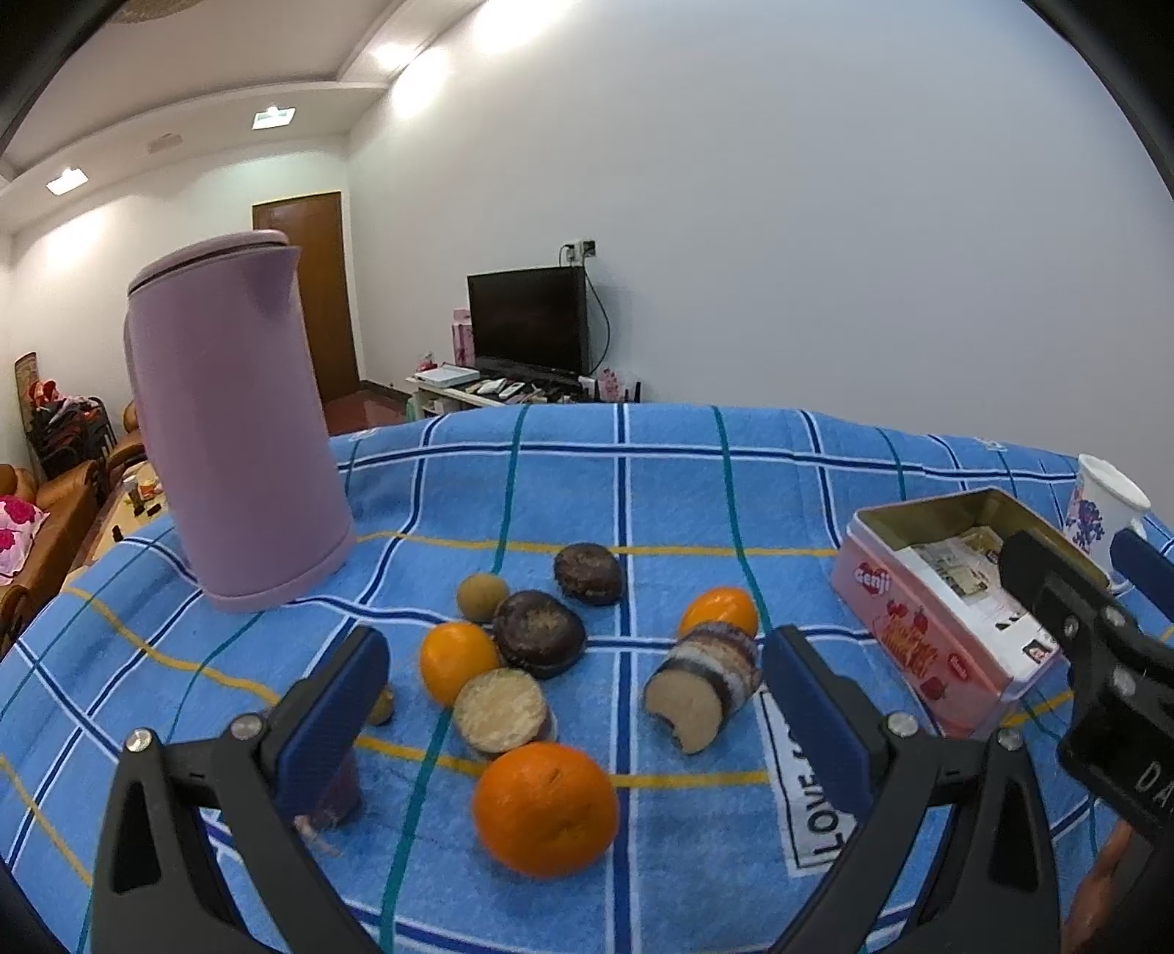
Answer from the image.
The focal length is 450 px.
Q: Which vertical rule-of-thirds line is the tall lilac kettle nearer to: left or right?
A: left
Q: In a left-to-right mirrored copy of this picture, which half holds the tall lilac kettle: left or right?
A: right
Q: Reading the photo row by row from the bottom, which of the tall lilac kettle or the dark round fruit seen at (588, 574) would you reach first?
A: the dark round fruit
